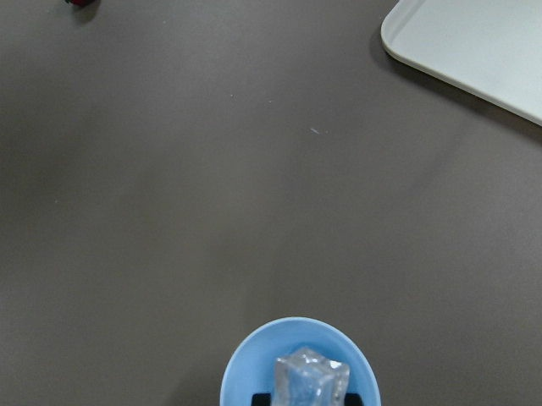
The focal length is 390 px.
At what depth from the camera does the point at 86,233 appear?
1.081 feet

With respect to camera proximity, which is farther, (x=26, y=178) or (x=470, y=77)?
(x=26, y=178)

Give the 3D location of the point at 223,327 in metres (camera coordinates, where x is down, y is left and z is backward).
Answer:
(0.091, 0.035, -0.284)

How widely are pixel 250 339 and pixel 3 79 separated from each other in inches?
15.85

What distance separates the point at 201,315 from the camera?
0.949 feet

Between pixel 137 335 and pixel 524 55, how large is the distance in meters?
0.386

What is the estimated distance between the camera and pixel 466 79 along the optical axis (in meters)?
0.328

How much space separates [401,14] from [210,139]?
8.26 inches

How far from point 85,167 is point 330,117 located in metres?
0.224

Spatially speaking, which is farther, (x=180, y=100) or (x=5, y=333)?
(x=180, y=100)

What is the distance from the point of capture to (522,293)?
0.263 m

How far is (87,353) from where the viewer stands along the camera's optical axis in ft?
0.956

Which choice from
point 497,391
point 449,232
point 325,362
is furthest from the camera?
point 449,232

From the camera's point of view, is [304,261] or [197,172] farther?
[197,172]

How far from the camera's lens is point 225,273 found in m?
0.299

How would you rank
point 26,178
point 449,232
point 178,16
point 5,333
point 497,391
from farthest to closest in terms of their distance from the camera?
point 178,16 → point 26,178 → point 5,333 → point 449,232 → point 497,391

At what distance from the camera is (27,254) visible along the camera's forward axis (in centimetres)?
33.0

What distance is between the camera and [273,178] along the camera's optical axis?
0.323 m

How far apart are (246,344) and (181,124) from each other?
223 mm

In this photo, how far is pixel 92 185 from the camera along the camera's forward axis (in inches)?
13.66

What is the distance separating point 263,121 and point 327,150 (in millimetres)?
64

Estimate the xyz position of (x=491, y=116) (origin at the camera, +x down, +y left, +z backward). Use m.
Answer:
(-0.069, -0.177, -0.315)

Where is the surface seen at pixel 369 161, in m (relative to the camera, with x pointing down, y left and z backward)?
(-0.033, -0.079, -0.316)
